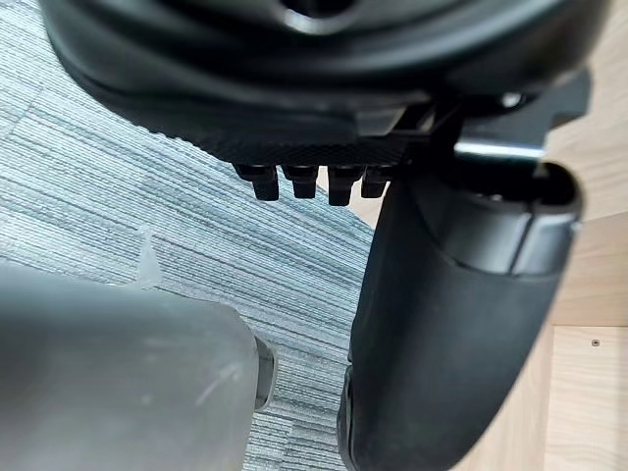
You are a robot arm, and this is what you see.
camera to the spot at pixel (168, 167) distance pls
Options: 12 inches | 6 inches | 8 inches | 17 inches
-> 17 inches
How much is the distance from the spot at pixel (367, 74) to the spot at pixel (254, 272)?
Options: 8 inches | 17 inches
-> 17 inches
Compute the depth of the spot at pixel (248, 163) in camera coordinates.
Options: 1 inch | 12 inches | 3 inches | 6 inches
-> 3 inches
